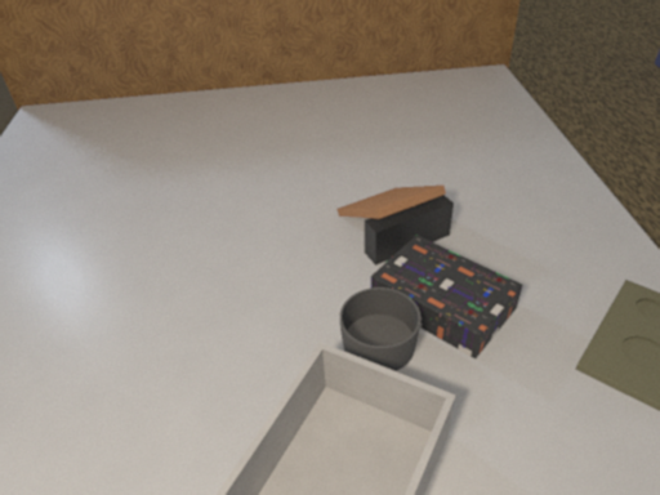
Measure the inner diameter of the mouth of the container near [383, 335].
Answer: 8.9 cm.
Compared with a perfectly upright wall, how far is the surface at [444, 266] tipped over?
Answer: 90°.
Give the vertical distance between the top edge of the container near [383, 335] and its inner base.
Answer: 4.4 cm.
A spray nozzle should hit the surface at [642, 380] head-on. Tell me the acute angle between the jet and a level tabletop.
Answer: 90°.
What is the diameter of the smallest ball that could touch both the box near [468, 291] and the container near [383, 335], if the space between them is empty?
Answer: 0.5 cm.
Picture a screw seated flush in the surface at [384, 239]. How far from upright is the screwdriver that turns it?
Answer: 90°.
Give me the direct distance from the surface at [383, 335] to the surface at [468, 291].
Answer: 11.7 cm.
